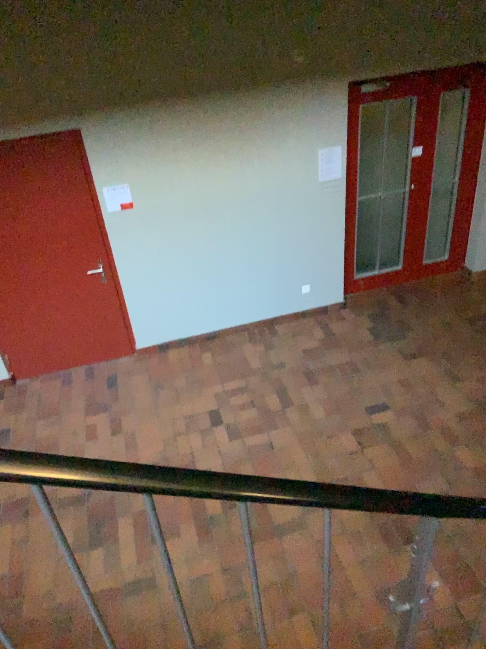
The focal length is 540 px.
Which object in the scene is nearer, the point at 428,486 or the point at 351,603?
the point at 351,603

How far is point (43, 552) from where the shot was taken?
356cm

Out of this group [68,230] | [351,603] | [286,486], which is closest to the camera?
[286,486]

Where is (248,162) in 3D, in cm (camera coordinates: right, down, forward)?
(5, -132, 459)

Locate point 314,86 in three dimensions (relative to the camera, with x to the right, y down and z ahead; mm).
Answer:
(592, -1898, 4430)

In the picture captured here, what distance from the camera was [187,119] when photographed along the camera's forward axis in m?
4.27

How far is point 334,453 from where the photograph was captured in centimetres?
400

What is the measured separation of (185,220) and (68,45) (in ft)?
5.19

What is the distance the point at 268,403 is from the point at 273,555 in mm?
1444

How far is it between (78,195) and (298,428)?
258 cm

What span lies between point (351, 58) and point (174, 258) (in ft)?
7.38

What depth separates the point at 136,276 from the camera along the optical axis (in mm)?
4887

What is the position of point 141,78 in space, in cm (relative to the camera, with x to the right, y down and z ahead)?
(-75, -178, 402)

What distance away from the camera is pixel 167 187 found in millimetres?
4527

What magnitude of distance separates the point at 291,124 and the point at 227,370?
222 cm

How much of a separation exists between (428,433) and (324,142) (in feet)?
8.39

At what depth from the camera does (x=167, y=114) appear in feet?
13.8

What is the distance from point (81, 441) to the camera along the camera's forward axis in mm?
4379

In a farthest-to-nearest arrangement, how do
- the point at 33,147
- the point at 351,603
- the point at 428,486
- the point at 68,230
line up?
the point at 68,230
the point at 33,147
the point at 428,486
the point at 351,603

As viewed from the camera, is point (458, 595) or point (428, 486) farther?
point (428, 486)

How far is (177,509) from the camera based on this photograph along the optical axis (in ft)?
12.3

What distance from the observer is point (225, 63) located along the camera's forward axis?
412 cm

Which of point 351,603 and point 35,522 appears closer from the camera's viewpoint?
point 351,603
